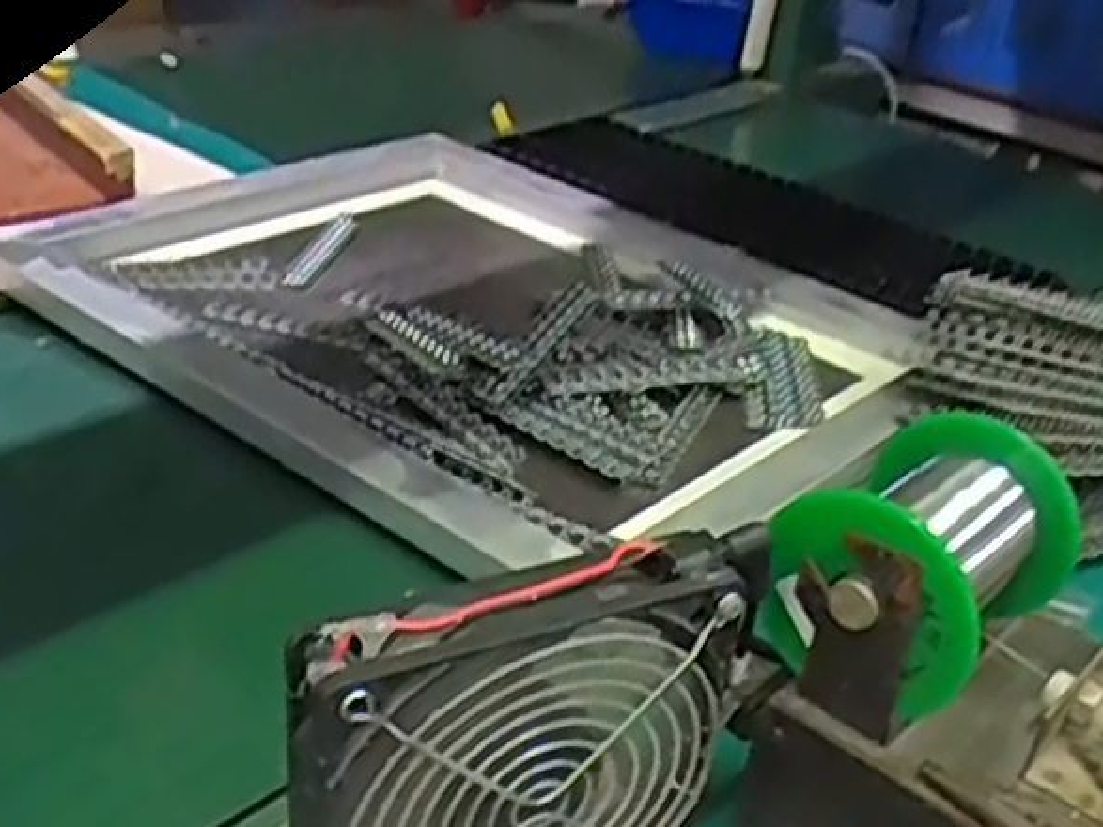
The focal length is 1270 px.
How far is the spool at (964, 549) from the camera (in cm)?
37.9
